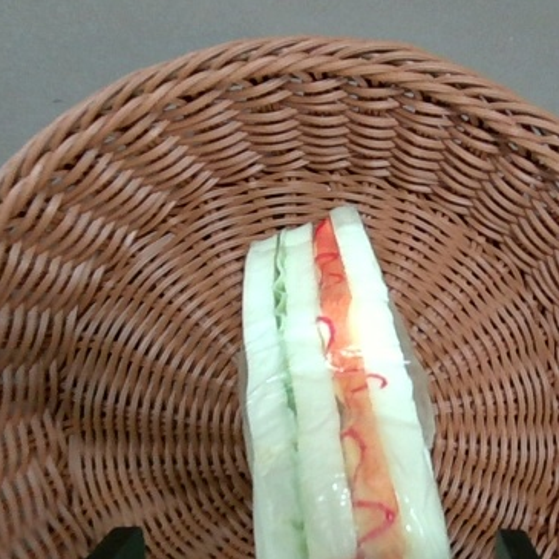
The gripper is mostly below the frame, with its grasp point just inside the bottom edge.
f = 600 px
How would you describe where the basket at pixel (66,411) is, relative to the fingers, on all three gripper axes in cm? left by 11.5 cm, up by 1.2 cm and forward by 9.1 cm
